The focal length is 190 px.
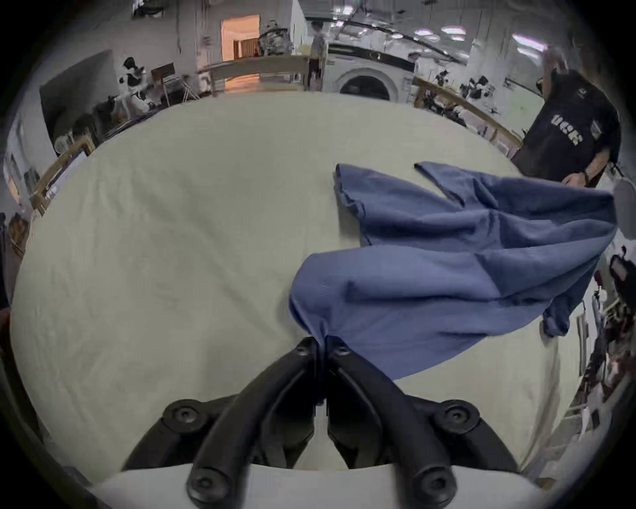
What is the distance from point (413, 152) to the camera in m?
0.301

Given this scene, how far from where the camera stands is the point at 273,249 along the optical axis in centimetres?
16.3

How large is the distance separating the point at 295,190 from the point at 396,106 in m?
0.733

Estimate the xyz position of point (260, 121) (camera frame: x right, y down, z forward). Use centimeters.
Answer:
(-12.3, -28.4, 32.3)

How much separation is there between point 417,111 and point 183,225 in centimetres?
91.8

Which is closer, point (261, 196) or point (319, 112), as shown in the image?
point (261, 196)

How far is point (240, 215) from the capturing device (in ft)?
0.583

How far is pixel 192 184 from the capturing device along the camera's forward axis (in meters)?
0.198

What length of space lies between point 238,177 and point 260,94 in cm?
61.1

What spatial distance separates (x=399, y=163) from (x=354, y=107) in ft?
1.149

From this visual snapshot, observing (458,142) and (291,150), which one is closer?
(291,150)

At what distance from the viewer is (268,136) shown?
0.276 meters

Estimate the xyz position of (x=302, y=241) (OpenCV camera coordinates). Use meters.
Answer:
(-0.014, -0.012, 0.169)

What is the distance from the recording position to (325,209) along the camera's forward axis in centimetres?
19.2

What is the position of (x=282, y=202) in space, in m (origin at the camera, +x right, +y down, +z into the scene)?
(-0.038, -0.055, 0.191)

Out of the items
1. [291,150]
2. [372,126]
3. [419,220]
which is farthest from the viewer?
[372,126]

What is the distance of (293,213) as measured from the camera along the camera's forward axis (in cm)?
18.5

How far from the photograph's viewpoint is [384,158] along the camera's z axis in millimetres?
267

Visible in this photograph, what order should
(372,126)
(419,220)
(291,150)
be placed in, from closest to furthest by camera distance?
(419,220)
(291,150)
(372,126)

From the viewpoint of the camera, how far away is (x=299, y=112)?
37.0cm

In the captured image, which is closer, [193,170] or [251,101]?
[193,170]

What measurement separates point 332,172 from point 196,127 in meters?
0.360

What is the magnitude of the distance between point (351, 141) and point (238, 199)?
226 mm
